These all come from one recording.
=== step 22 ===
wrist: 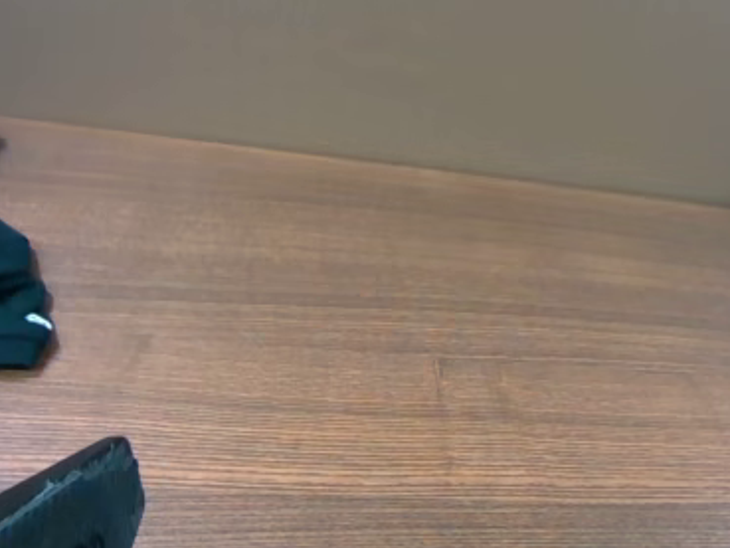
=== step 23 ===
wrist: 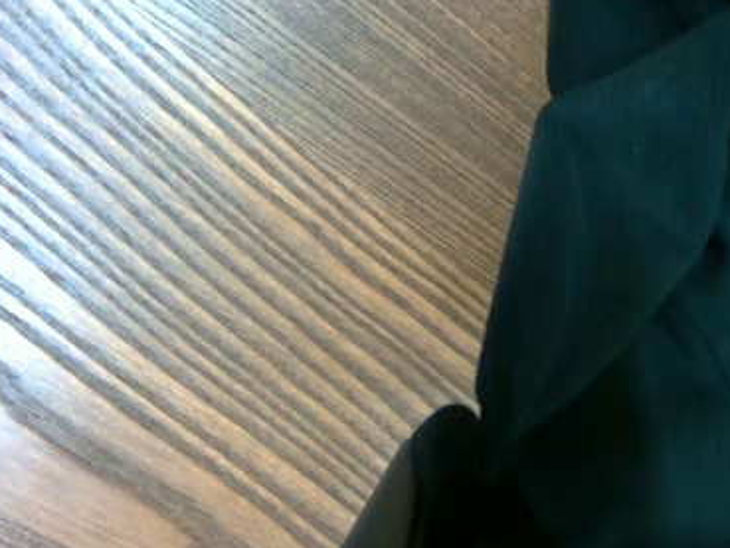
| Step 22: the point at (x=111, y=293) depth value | 40.8 cm |
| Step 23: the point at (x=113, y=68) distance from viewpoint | 19.9 cm |
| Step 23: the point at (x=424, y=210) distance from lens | 21.4 cm |
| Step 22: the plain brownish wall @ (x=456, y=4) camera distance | 53.7 cm |
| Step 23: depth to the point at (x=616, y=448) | 20.9 cm |
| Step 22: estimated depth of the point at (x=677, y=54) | 55.4 cm |
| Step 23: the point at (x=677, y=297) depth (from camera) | 20.5 cm |
